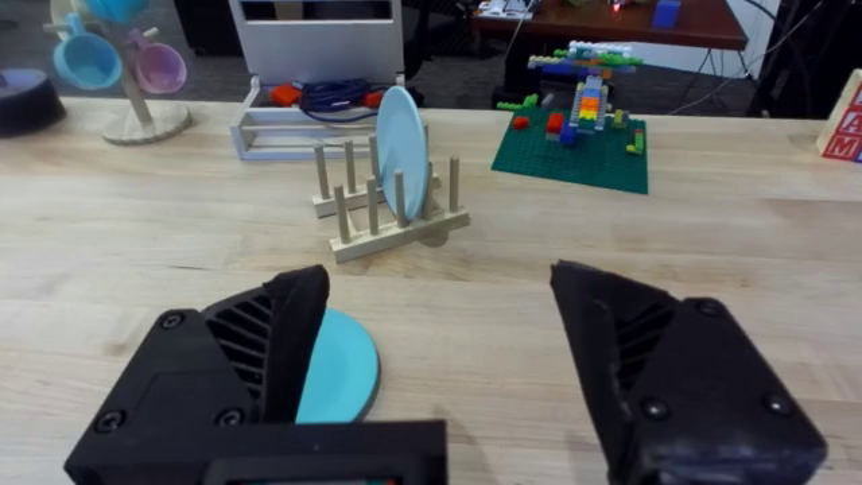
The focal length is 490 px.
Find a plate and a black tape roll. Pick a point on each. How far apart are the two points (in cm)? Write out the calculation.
Plate: at (402, 148), depth ≈ 43.0 cm
Black tape roll: at (31, 107), depth ≈ 58.7 cm
Difference in the image plane ≈ 46.0 cm
Depth difference = 58.7 − 43.0 = 15.7 cm
Total distance = √(difference in the image plane² + depth difference²) = √(46.0² + 15.7²) = 48.6 cm
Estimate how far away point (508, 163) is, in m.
0.54
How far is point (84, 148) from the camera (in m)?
0.57
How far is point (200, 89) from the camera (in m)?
2.79
